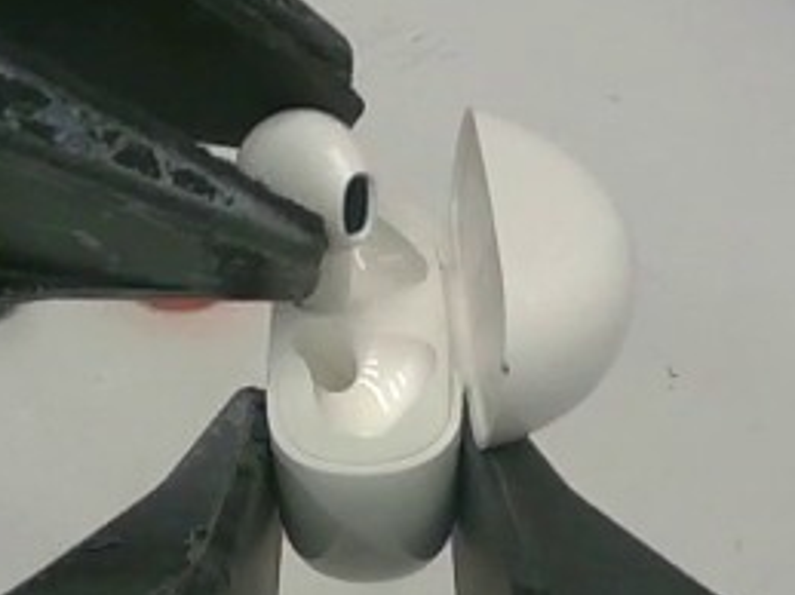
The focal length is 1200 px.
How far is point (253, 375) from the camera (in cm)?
41.4
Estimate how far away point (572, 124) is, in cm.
54.5
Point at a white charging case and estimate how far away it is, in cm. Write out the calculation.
Pixel: (483, 317)
Opposite edges: (267, 354), (628, 314)
Apparent size = √((628 − 267)² + (354 − 314)²) = 363 px
Physical size ≈ 3.8 cm
Distance = focal length × physical size ÷ apparent size = 1200 × 3.8 ÷ 363 = 12.6 cm
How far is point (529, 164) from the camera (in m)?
0.128
